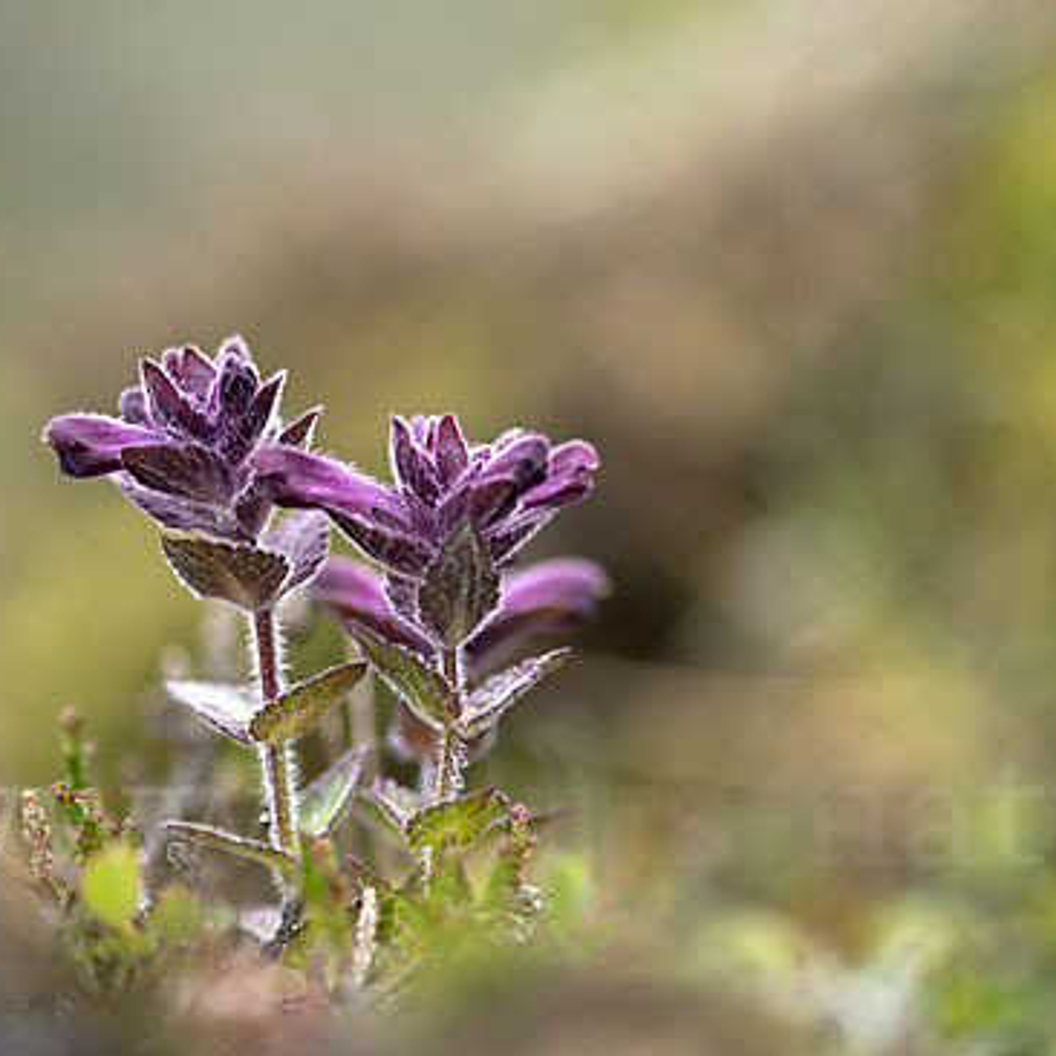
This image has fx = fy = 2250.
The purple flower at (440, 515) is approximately 4 centimetres in width.
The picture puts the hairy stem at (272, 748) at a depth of 30 centimetres.
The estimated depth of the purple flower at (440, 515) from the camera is 29 centimetres.
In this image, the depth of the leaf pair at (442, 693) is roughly 28 centimetres.
